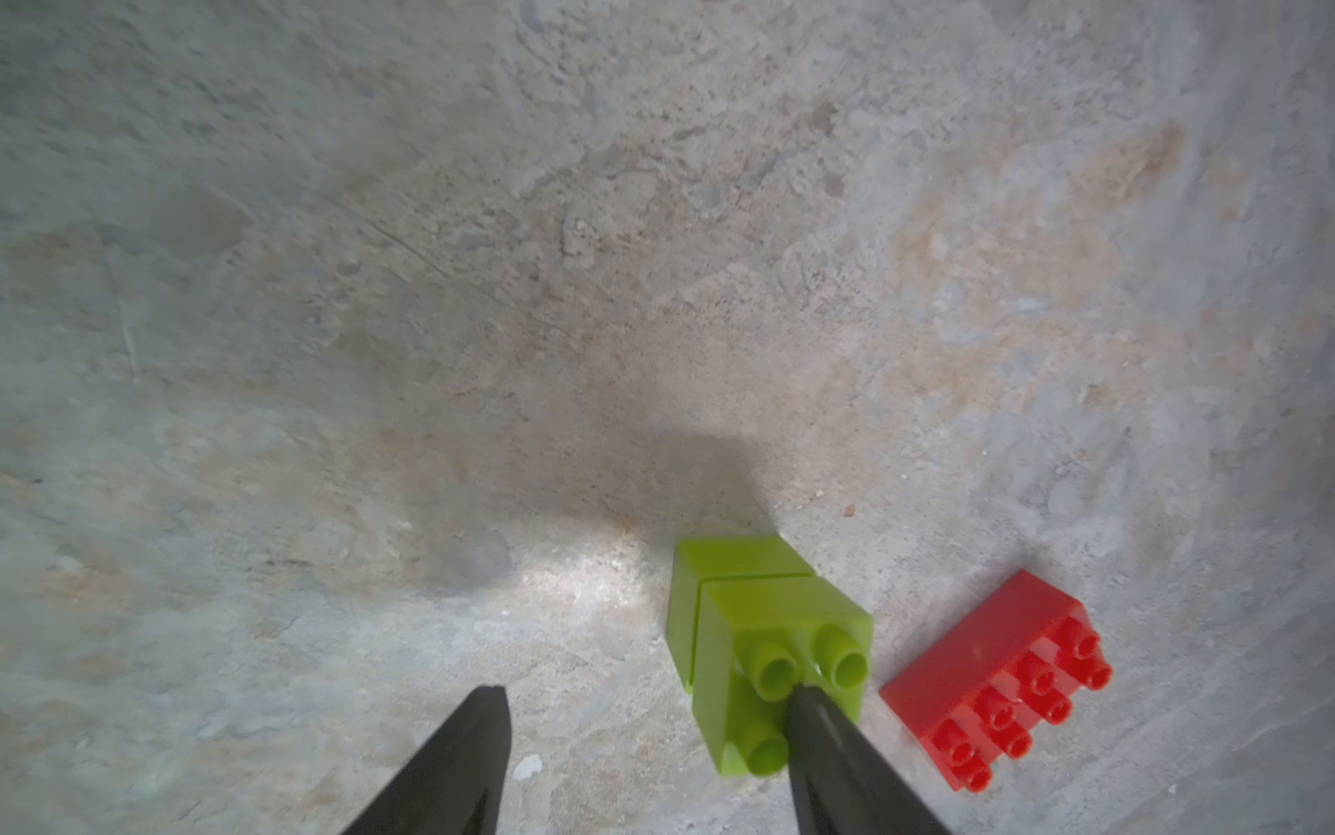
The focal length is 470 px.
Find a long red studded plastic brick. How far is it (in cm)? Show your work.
Location: (994, 680)
Edge pixels: (923, 747), (1085, 609)
Apparent span = √((1085 - 923)² + (747 - 609)²) = 213 px
Real span ≈ 6.2 cm
Distance from the camera = focal length · real span / apparent span = 470 · 6.2 / 213 = 13.7 cm
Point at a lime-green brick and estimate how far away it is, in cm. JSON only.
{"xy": [781, 633], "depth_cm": 9.0}
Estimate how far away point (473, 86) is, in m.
0.09
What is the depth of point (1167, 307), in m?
0.14
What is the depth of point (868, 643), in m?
0.10
